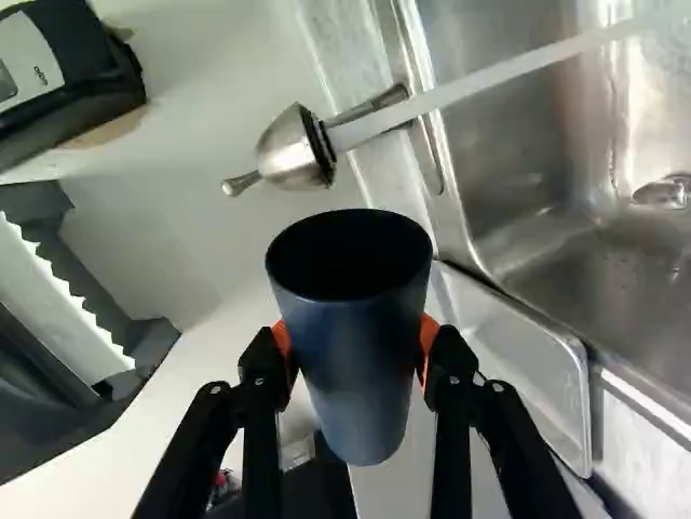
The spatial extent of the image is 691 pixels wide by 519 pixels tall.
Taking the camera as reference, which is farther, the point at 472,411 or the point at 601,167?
the point at 601,167

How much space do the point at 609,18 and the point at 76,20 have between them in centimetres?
57.8

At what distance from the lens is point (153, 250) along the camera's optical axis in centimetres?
44.3

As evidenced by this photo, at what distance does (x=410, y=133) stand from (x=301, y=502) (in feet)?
2.058

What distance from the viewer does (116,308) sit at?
0.455m

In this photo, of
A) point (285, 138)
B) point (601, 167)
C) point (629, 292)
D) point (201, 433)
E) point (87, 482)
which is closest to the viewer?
point (201, 433)

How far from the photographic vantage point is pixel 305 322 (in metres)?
0.099

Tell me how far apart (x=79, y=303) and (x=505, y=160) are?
1.765 feet

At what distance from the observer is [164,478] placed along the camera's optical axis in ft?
0.280

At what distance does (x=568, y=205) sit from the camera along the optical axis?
373 millimetres

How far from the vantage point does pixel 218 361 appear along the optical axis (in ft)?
1.778

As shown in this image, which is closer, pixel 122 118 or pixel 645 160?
pixel 645 160

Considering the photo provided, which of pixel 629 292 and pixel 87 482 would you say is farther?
pixel 87 482

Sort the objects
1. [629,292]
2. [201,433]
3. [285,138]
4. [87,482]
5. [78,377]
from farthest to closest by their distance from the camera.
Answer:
[87,482], [78,377], [629,292], [285,138], [201,433]

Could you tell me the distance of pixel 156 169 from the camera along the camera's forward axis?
1.320ft

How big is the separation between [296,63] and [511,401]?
49.7cm

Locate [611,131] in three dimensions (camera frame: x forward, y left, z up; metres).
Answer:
(0.315, -0.320, 0.173)

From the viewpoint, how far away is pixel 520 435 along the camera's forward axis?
0.099 metres

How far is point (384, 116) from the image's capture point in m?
0.151

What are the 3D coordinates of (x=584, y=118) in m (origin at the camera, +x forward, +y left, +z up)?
(0.326, -0.294, 0.195)

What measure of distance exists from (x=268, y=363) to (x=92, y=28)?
41.4cm

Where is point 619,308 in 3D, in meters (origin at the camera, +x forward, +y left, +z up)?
(0.258, -0.267, -0.039)

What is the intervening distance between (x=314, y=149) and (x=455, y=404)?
14.1cm
